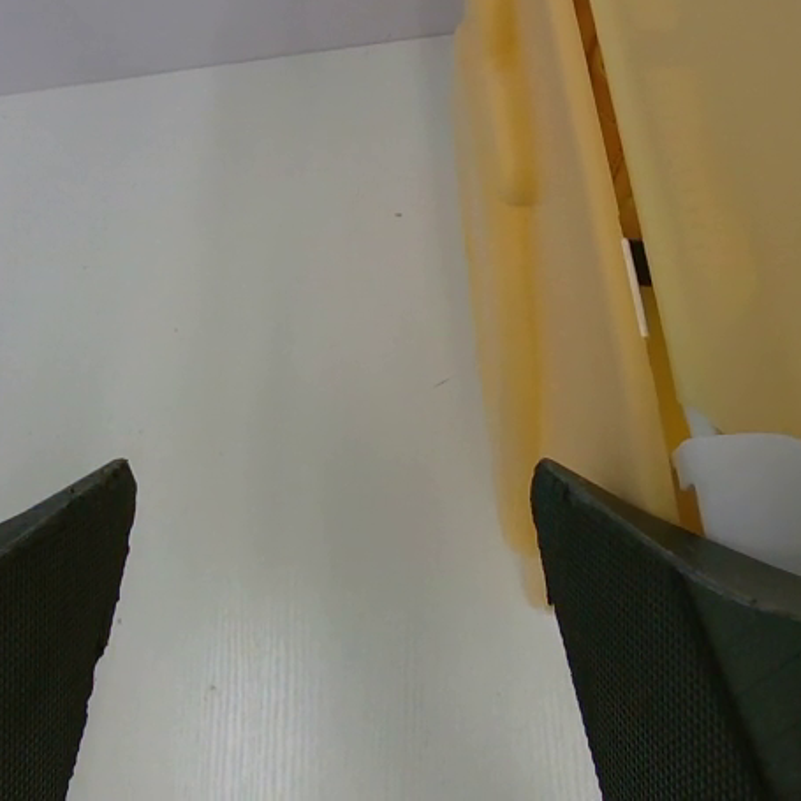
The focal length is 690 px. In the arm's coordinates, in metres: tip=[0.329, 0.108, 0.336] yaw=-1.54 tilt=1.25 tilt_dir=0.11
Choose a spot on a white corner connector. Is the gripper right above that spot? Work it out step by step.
White corner connector: at (784, 492)
Where the gripper would land: (442, 593)
Gap right in the image ≈ 0.074 m
Gap up in the image ≈ -0.015 m (measured parallel to the ground, though from here the point appears above the landing spot)
Image right, in the arm's axes = (cos(yaw), sin(yaw)) = (cos(-1.54), sin(-1.54)) = (0.031, -1.000)
Image up, in the arm's axes = (-sin(yaw), cos(yaw)) = (1.000, 0.031)
Move = gap right × image right + gap up × image up = 0.074 × (0.031, -1.000) + (-0.015) × (1.000, 0.031) = (-0.013, -0.074) m
New position = tip + move = (0.329, 0.108) + (-0.013, -0.074) = (0.316, 0.034) m
Length of the move = √((-0.013)² + (-0.074)²) = 0.075 m
Lined up (within 0.02 m)? 0.075 ≥ 0.02, so no
